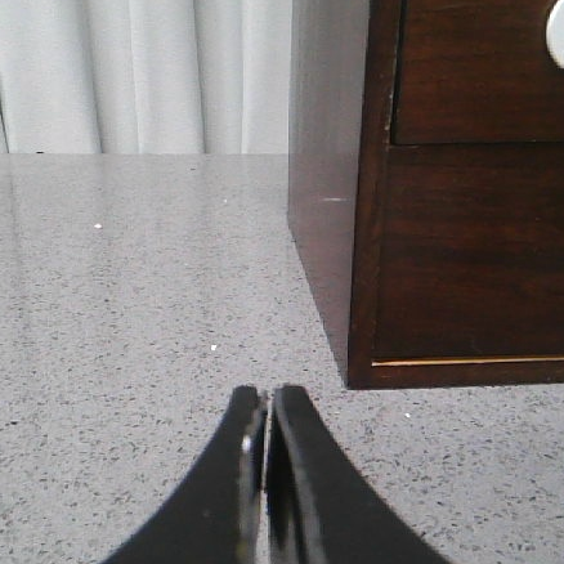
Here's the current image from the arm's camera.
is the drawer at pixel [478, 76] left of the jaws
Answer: no
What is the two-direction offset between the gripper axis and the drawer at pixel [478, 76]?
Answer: It's 3.4 in right and 1.9 in up in the gripper's frame.
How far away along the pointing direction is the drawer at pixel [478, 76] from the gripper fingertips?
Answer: Looks like 6.3 in.
